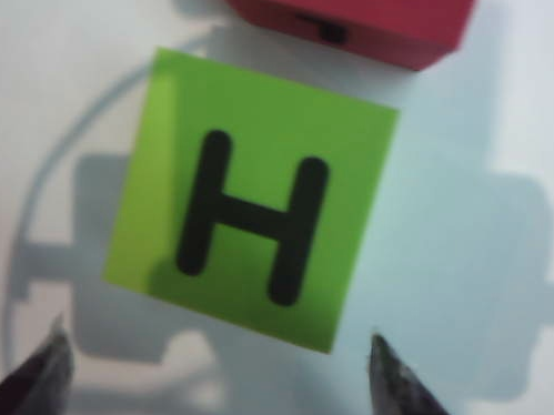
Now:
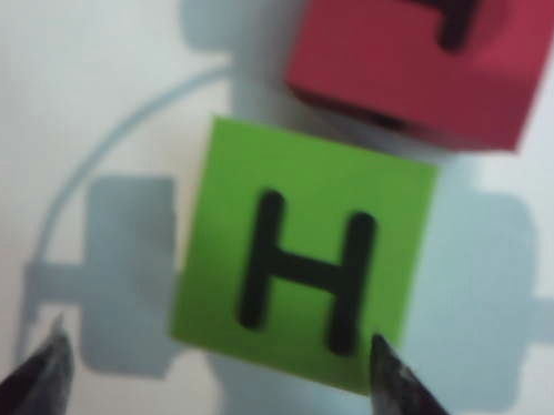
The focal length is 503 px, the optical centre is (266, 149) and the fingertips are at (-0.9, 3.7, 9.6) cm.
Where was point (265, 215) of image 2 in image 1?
[210, 158]
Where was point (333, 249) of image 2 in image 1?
[281, 195]
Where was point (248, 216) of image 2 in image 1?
[192, 159]
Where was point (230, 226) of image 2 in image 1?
[173, 170]
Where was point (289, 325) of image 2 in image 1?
[236, 274]
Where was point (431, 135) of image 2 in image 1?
[378, 48]
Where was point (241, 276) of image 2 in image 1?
[183, 222]
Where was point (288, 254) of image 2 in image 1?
[233, 199]
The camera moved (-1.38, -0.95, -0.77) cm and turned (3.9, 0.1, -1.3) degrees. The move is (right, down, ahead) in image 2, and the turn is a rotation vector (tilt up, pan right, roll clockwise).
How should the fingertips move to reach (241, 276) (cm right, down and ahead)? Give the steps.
In image 1: (183, 222)
Lens distortion: small
Corrected for the turn = (183, 222) rotated by (-3.9, -0.1, 1.3) degrees = (179, 255)
Disparity in x = 179 - 241 = -62 px
Pixels from centre = 179 - 266 = -87 px
Depth = (focal length * move right - pixels from centre * move ahead) / disparity = (503 * (-1.38) - (-87) * (-0.77)) / (-62) = (-694.14 - 66.99) / (-62) = -761.13 / (-62) = 12.3 cm
Right of the camera = (x - centre x) * depth / focal length = (241 - 266) * 12.3 / 503 = -0.6 cm
Down from the camera = (y - centre y) * depth / focal length = (276 - 149) * 12.3 / 503 = 3.1 cm
From the fingertips = (right, down, depth) - fingertips = (-0.6, 3.1, 12.3) - (-0.9, 3.7, 9.6) = (0.3, -0.6, 2.7) cm
Would closing now pinch that exact spot? no
